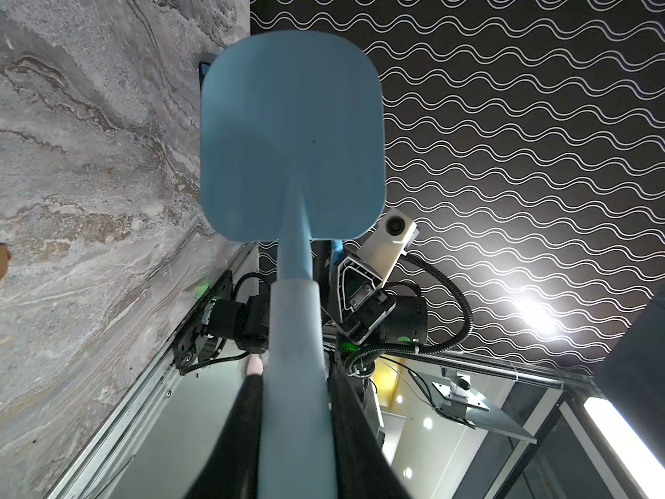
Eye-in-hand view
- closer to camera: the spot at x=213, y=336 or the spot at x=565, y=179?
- Pretty sure it's the spot at x=213, y=336.
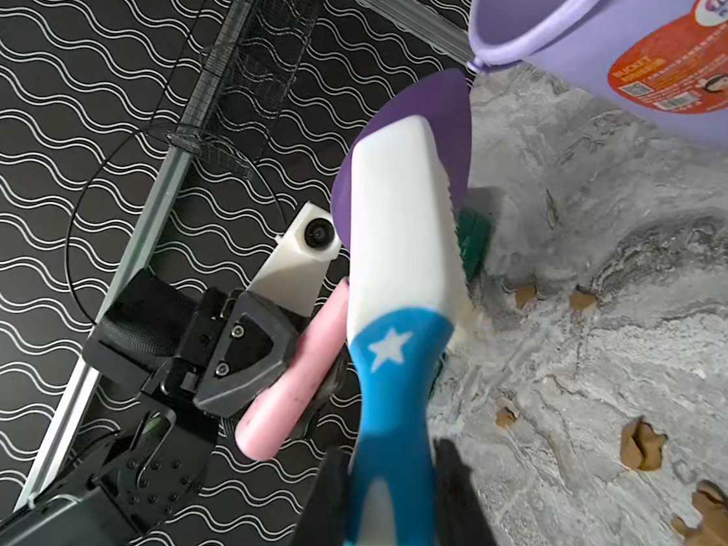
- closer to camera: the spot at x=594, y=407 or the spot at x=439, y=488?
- Pretty sure it's the spot at x=439, y=488.
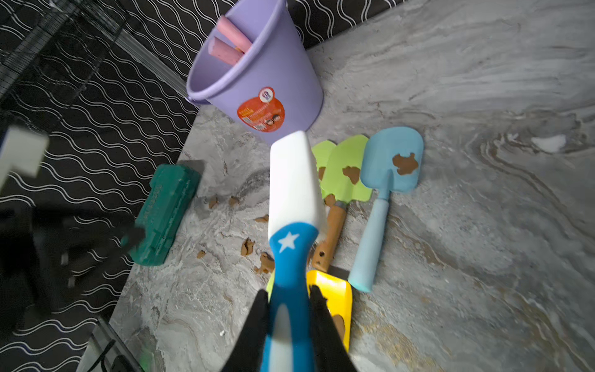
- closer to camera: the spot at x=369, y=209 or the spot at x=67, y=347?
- Pretty sure it's the spot at x=369, y=209.
